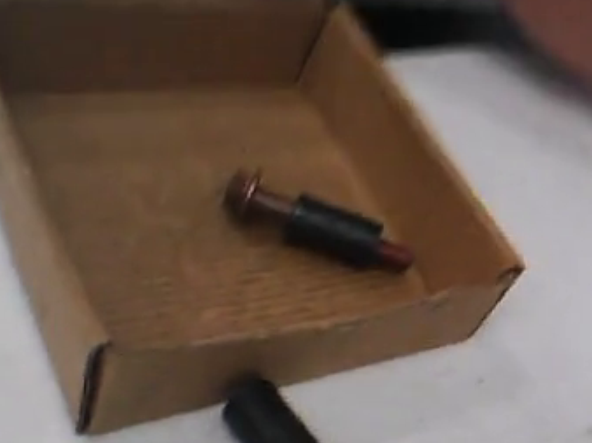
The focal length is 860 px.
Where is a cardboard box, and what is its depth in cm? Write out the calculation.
Pixel: (112, 104)
Edges: (3, 218), (413, 113)
Size in pixels = √((413 - 3)² + (218 - 113)²) = 423 px
Physical size ≈ 15.9 cm
Depth = focal length · physical size / size in pixels = 860 · 15.9 / 423 = 32.3 cm
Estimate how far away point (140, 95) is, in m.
0.359
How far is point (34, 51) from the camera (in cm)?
32.7
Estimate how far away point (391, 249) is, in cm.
33.6
